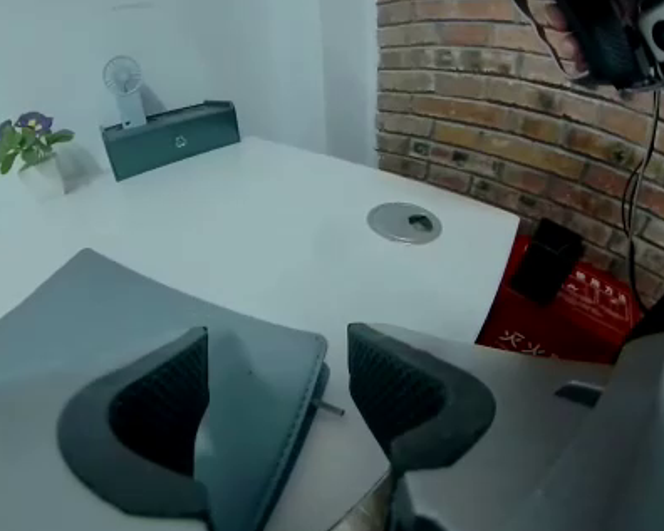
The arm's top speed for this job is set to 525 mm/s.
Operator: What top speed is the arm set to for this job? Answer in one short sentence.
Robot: The arm's top speed is set to 525 mm/s.
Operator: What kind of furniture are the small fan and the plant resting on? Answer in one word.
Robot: Table
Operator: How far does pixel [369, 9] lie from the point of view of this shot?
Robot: 17.4 inches or so.
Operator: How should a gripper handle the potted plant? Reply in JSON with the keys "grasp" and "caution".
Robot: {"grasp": "hold the pot gently around its sides and keep it upright", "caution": "avoid squeezing the leaves or petals"}
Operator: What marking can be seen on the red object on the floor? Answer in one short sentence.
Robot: It has white writing on it, including Chinese characters.
